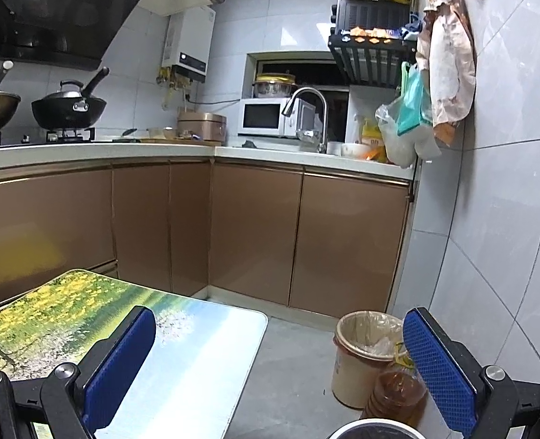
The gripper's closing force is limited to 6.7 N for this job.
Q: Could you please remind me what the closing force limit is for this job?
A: The closing force limit is 6.7 N.
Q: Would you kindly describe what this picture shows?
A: A gripper's two blue-padded fingers frame a view of a tiled corner with glossy brown cupboards, a wok on a stove, a white microwave and a bin on the floor.
Q: Relative to the camera, is the beige bucket at (361,366) nearer than pixel (333,196)?
A: yes
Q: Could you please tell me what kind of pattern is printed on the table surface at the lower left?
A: A nature scene with yellow blossoms
Q: How much further away from here is pixel (321,146) than pixel (95,58)? Round it. Write numbers in words.
A: nineteen inches
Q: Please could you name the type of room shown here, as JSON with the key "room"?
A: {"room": "kitchen"}
